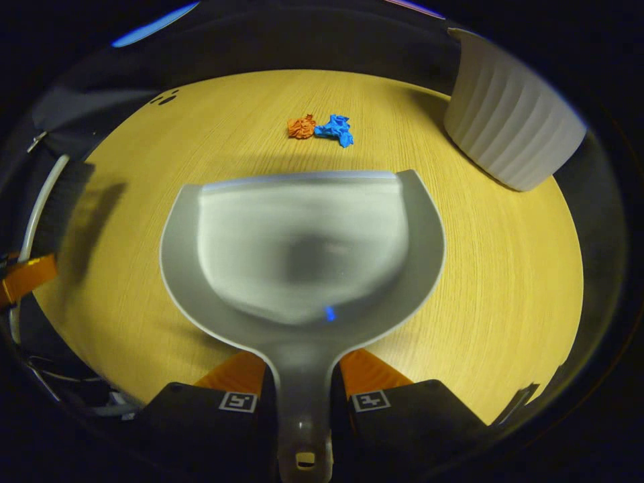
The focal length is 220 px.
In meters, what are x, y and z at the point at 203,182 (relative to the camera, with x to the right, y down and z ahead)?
(-0.120, -0.070, 0.189)

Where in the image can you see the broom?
[62, 208]

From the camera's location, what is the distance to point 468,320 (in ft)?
0.45

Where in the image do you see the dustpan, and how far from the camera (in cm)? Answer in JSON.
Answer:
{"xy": [304, 249], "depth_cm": 15.9}

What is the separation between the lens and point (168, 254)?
126mm

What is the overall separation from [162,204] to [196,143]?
4.19 inches

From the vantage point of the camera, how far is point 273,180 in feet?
0.57

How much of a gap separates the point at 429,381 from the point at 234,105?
40.9 centimetres

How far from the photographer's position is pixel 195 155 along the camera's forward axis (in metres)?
0.21

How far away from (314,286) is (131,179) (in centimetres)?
29.3

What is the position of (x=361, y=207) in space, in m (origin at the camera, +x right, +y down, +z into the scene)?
(0.032, -0.031, 0.170)

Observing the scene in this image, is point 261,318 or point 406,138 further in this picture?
point 406,138

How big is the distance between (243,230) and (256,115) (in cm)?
20.1

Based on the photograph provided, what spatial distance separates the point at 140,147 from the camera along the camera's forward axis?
22.6cm

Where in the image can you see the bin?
(509, 121)

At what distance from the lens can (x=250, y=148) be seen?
207 millimetres

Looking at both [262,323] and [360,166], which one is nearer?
[262,323]

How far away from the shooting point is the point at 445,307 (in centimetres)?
14.2

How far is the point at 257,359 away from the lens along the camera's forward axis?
10.5 cm
